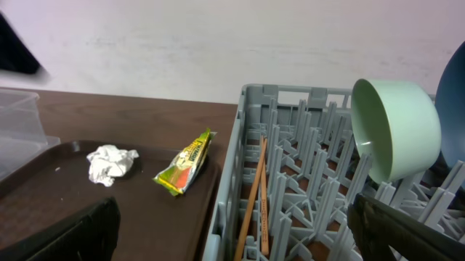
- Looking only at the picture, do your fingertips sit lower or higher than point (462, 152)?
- lower
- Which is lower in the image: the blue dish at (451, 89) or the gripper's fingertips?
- the gripper's fingertips
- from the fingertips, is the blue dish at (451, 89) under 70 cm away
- yes
